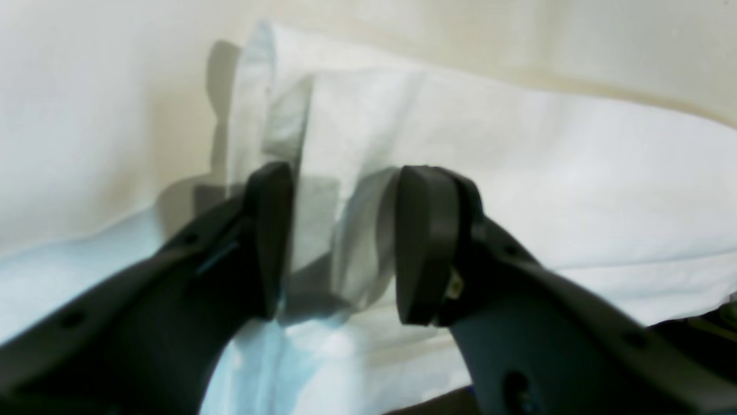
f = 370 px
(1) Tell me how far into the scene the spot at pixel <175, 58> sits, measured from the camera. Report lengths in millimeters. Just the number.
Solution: 105
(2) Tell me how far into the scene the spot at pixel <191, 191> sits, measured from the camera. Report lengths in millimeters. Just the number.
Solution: 116
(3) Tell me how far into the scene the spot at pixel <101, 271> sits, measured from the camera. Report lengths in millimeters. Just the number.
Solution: 110
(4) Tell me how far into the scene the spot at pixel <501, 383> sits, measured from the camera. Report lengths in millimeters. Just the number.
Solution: 79
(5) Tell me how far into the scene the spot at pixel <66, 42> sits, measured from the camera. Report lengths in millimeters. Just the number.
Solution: 93
